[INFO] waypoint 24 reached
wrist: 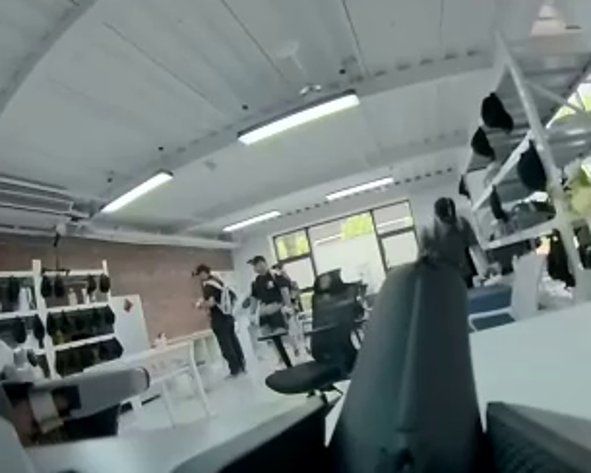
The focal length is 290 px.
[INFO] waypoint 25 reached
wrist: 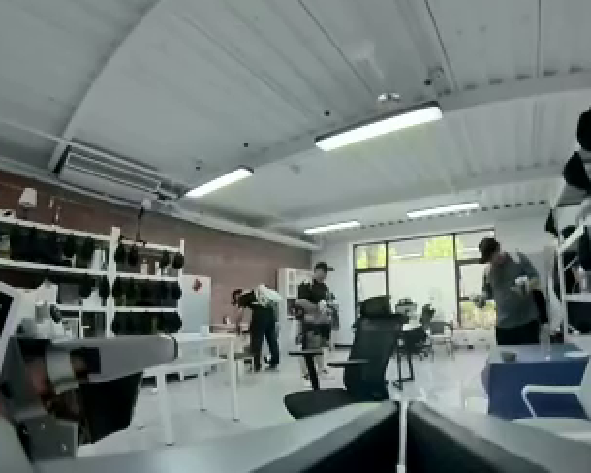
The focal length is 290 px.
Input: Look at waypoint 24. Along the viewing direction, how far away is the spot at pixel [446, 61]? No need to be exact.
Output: The spot at pixel [446, 61] sits about 2.5 m away.
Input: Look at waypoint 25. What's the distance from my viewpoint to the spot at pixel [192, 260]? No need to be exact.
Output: Looks like 5.4 m.
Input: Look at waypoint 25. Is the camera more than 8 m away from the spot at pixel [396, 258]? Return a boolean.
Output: false
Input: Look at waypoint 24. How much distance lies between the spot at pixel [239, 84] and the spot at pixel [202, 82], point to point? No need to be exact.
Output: It comes to 0.3 m.
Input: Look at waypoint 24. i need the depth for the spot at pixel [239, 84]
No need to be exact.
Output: Roughly 2.7 m from the viewpoint.
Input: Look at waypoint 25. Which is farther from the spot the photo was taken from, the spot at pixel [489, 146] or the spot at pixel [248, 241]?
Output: The spot at pixel [248, 241] is deeper.
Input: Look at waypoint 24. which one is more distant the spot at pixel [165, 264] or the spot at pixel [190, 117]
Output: That would be the spot at pixel [165, 264].
